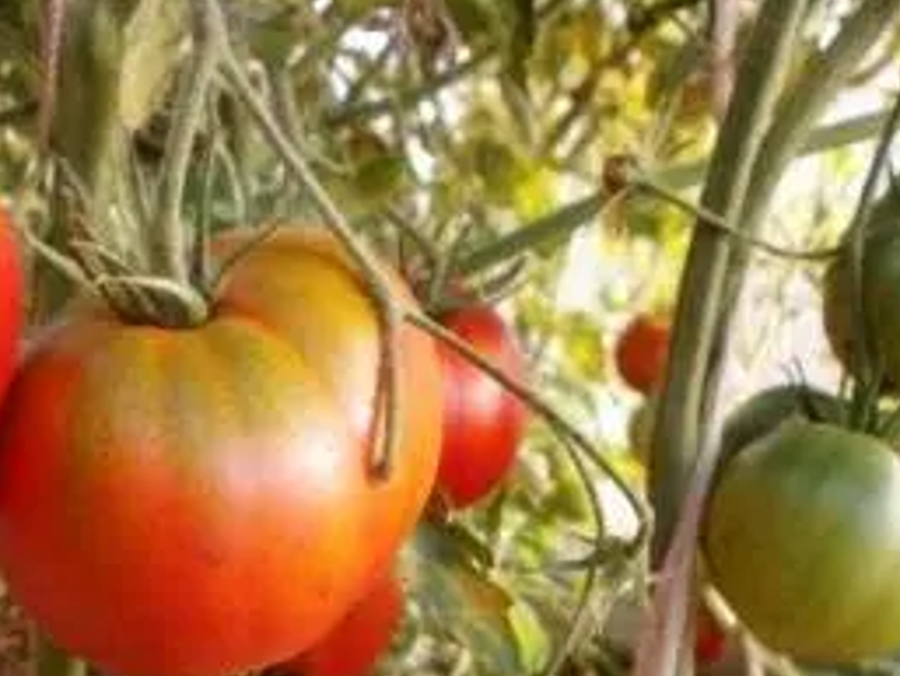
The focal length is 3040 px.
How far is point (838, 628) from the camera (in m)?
0.69
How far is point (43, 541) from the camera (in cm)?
54.0
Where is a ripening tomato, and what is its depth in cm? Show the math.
Pixel: (208, 471)
Edge pixels: (29, 611), (404, 295)
Apparent size = √((404 − 29)² + (611 − 295)²) = 490 px
Actual size ≈ 8.7 cm
Distance from the camera = focal length × actual size / apparent size = 3040 × 8.7 / 490 = 54.0 cm
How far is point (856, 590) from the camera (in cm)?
68.4
